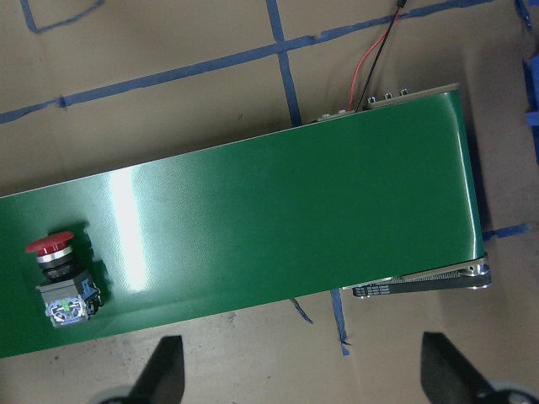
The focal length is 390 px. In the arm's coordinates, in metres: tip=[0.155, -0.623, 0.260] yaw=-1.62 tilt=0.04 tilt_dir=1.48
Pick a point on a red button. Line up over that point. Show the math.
Red button: at (53, 243)
Spot straight below the gripper: (293, 247)
Gap right in the image: about -0.208 m
Gap up in the image: about 0.011 m
Image right, in the arm's axes = (cos(yaw), sin(yaw)) = (cos(-1.62), sin(-1.62)) = (-0.049, -0.999)
Image up, in the arm's axes = (-sin(yaw), cos(yaw)) = (0.999, -0.049)
Move = gap right * image right + gap up * image up = -0.208 * (-0.049, -0.999) + 0.011 * (0.999, -0.049) = (0.021, 0.207) m
Goal = tip + move = (0.155, -0.623) + (0.021, 0.207) = (0.176, -0.416) m
Length of the move = sqrt(0.021^2 + 0.207^2) = 0.208 m
Lined up already (within 0.02 m)? 0.208 >= 0.02, so no
